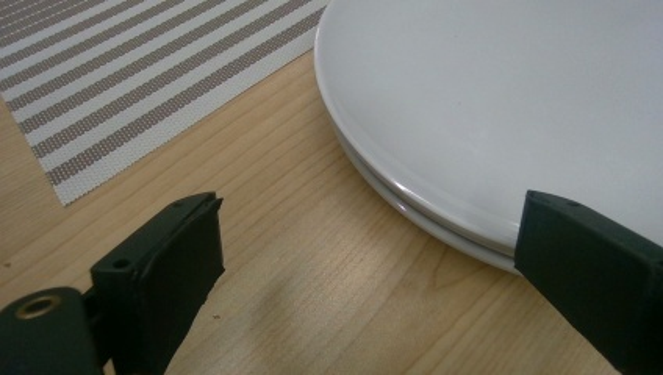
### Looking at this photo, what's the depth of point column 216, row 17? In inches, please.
8.6 inches

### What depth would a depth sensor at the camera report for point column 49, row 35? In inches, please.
8.7 inches

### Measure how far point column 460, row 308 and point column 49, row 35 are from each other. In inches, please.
11.4 inches

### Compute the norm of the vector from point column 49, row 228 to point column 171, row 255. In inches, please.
4.7 inches

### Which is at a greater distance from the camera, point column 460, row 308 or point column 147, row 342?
Point column 460, row 308

